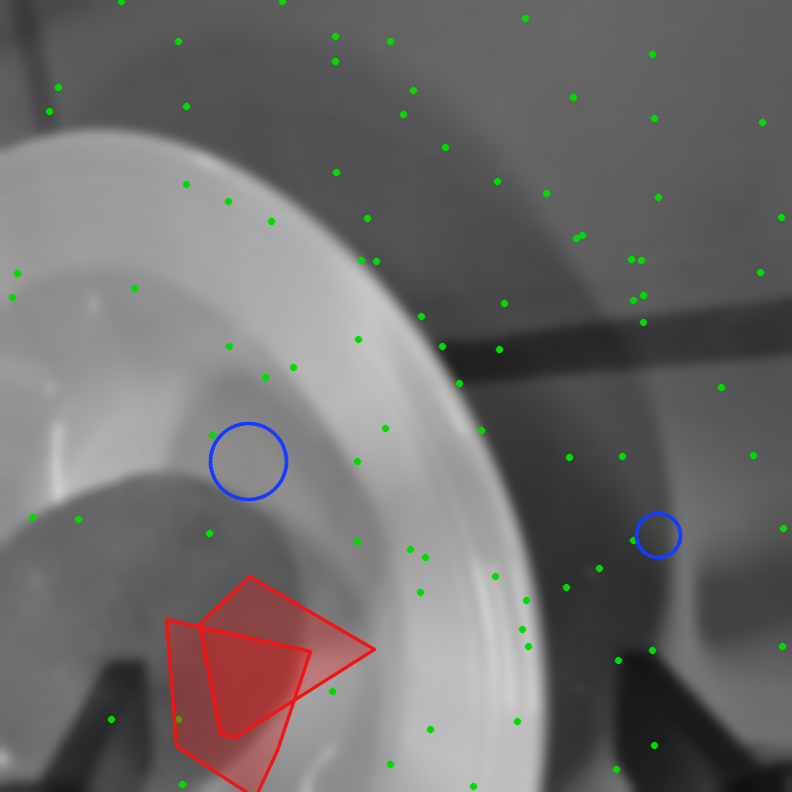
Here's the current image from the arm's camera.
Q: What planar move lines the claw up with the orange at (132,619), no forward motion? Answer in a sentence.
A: Correction is 4.7 cm left and 1.7 cm up.
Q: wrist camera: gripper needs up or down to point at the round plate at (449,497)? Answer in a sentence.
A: Shift up.
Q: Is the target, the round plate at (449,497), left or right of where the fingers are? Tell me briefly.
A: Right, no doubt.
